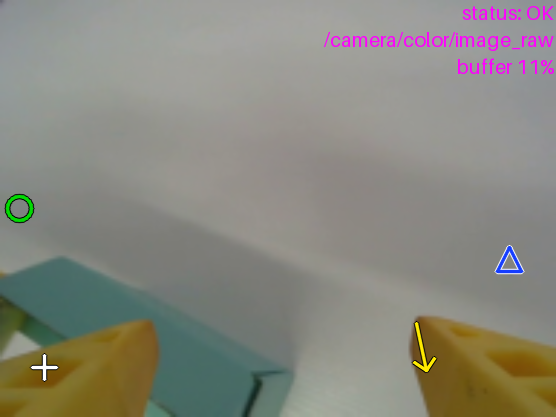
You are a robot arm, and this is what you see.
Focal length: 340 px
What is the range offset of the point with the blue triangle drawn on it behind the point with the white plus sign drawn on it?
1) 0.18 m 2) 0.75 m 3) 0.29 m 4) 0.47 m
1
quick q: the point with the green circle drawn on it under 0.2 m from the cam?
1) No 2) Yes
1
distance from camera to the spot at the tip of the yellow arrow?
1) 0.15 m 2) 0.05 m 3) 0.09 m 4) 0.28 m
3
